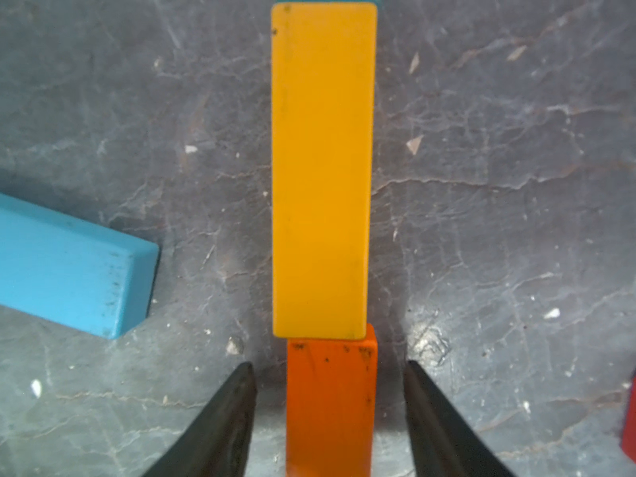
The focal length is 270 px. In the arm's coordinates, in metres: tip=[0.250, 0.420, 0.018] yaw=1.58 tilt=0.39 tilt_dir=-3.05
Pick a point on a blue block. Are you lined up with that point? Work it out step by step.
Blue block: at (50, 264)
Where the gripper would land: (332, 383)
Gap right in the image: about -0.090 m
Gap up in the image: about 0.041 m
Image right, in the arm's axes = (cos(yaw), sin(yaw)) = (cos(1.58), sin(1.58)) = (-0.009, 1.000)
Image up, in the arm's axes = (-sin(yaw), cos(yaw)) = (-1.000, -0.009)
Move = gap right * image right + gap up * image up = -0.090 * (-0.009, 1.000) + 0.041 * (-1.000, -0.009) = (-0.040, -0.090) m
Goal = tip + move = (0.250, 0.420) + (-0.040, -0.090) = (0.210, 0.330) m
Distance to move = sqrt((-0.040)^2 + (-0.090)^2) = 0.098 m
Lined up (within 0.02 m)? 0.098 >= 0.02, so no
